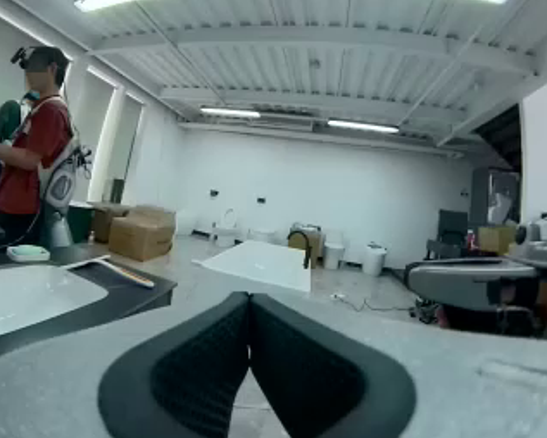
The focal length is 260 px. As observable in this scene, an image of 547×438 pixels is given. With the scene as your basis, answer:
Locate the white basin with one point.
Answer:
[7,299]

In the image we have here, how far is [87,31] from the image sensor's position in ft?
7.99

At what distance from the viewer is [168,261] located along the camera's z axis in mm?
3554

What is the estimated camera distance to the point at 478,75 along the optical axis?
8.173ft

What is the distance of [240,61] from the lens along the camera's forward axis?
3.15 metres

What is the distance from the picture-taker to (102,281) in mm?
678

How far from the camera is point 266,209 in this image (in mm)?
5186

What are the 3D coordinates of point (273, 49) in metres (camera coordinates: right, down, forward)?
(0.036, -2.095, 2.791)

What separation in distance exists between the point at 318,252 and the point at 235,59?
3576 mm

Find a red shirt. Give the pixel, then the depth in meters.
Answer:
[18, 190], 0.888 meters

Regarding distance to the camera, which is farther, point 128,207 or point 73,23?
point 128,207

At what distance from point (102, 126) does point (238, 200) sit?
2.92 metres

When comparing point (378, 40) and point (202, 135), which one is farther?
point (202, 135)

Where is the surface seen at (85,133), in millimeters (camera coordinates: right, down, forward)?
(-2979, -1253, 3347)

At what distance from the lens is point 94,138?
3.55 metres

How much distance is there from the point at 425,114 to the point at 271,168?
2926 millimetres

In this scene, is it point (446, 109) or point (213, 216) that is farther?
point (213, 216)

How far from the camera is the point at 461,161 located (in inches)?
182.51

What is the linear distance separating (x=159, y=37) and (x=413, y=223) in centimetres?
537.8
